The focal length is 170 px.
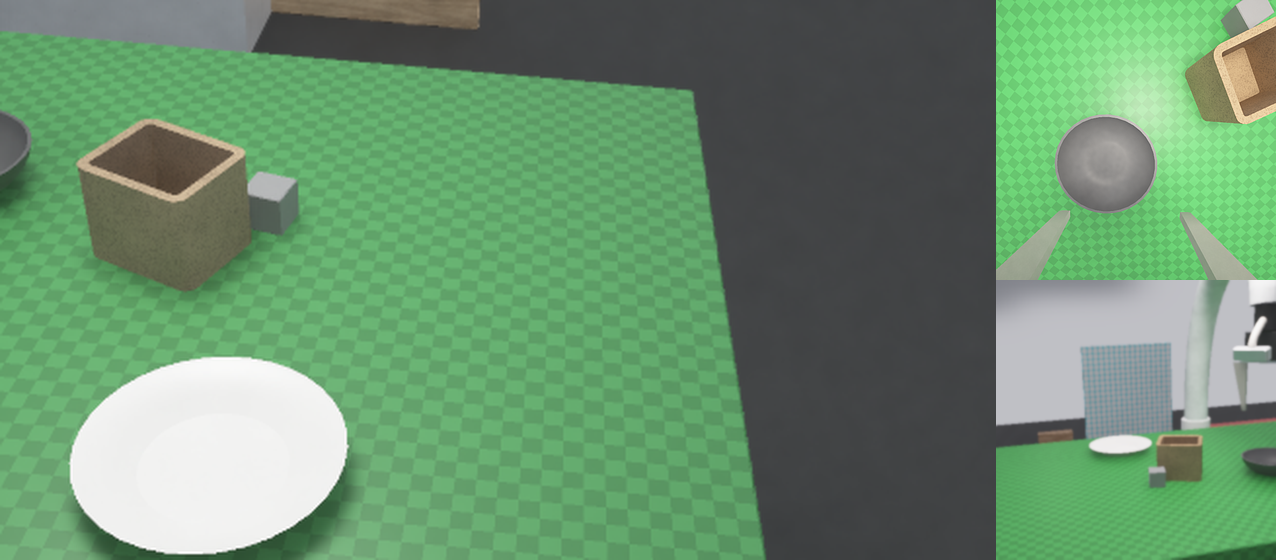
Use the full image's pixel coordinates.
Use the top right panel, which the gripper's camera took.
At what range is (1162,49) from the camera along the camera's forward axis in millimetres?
228

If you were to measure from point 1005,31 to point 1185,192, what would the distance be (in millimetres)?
337

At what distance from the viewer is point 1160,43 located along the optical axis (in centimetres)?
22.7

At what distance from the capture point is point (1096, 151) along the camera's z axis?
23.9 cm

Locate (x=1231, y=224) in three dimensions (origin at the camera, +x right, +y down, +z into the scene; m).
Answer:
(0.150, 0.134, 0.272)

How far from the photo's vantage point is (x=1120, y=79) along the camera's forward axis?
230 mm

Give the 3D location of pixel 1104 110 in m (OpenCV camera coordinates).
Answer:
(-0.045, -0.041, 0.235)

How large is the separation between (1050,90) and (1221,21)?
0.248m

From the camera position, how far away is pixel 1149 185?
0.218 metres

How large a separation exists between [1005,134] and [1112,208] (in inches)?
7.33

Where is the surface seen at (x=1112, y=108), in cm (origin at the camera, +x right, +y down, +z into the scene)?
(-3.4, -4.4, 23.5)

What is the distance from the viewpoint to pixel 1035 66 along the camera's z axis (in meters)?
0.221

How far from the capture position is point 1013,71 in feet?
0.722

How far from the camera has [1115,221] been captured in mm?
261

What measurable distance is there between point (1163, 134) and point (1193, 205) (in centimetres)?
12.2

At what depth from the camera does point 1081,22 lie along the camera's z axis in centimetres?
21.7

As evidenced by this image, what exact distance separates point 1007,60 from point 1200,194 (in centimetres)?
33.5

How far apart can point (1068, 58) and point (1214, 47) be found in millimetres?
199
